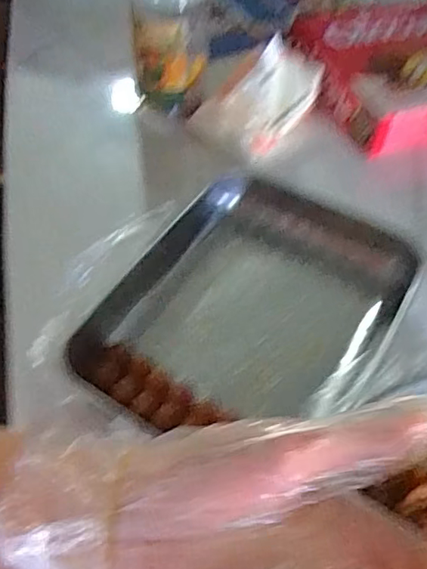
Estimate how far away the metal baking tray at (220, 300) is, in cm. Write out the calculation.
Endpoints: (341, 209), (149, 427)
Physical span ≈ 23.7 cm
Span in the image = √((341 − 149)² + (427 − 209)²) = 290 px
Focal length ≈ 560 px
Distance from the camera = focal length × physical span ÷ span in the image = 560 × 23.7 ÷ 290 = 45.8 cm
